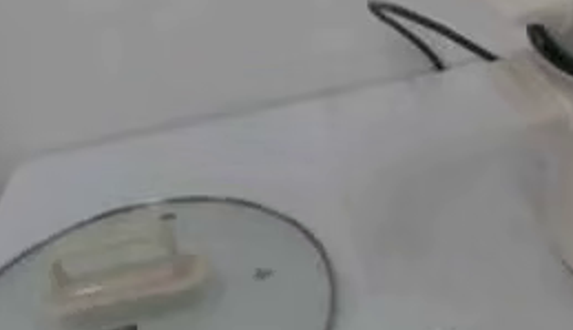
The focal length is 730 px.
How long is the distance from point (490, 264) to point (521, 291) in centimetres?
3.2

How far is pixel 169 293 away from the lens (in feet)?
1.686

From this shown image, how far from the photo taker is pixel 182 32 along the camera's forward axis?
0.720 metres

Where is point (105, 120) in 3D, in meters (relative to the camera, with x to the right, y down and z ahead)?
(-0.191, -0.046, 0.754)

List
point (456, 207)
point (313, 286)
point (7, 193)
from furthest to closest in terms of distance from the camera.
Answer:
point (7, 193) > point (456, 207) > point (313, 286)

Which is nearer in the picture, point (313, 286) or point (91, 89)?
point (313, 286)

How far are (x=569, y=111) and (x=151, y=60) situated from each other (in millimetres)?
457

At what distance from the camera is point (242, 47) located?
0.734m

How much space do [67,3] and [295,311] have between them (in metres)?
0.396

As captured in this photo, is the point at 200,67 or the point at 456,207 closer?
the point at 456,207

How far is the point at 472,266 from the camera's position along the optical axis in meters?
0.496

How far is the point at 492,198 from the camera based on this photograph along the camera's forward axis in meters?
0.559

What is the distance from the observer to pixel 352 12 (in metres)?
0.729

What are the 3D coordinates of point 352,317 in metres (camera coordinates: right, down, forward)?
(0.042, 0.098, 0.471)

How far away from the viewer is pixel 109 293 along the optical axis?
48.4 cm

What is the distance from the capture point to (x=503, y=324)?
1.459 feet

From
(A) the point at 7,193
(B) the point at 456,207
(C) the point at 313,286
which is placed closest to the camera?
(C) the point at 313,286

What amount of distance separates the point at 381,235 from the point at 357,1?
11.04 inches

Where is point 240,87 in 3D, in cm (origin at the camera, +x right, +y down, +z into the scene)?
(-4.9, -8.0, 75.4)

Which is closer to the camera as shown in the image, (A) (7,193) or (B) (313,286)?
(B) (313,286)

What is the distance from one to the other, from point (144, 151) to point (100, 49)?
0.111m

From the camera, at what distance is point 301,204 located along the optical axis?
0.597 metres

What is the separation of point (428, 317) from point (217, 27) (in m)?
0.382
